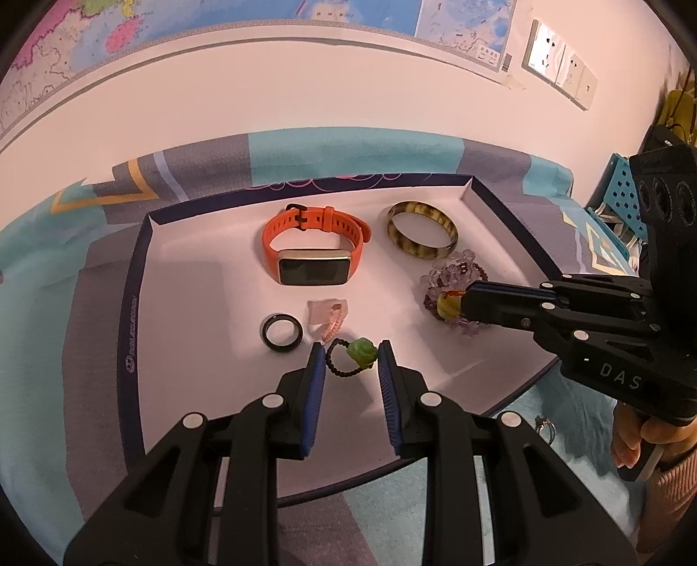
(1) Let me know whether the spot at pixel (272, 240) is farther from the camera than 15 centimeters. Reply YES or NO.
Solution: YES
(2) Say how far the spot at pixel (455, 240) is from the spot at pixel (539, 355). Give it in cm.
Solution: About 11.2 centimeters, straight-line.
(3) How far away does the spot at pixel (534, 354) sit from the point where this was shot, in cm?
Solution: 15.4 centimeters from the camera.
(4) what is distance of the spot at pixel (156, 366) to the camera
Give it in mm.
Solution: It's about 111 millimeters away.
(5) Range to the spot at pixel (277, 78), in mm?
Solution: The camera is 183 millimeters from the spot at pixel (277, 78).
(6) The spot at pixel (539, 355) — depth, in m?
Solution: It's 0.154 meters away.
